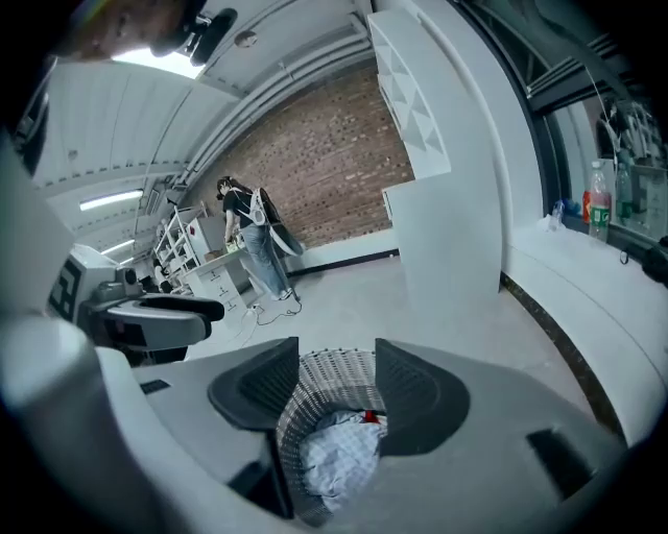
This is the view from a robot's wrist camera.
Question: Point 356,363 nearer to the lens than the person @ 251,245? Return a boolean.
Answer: true

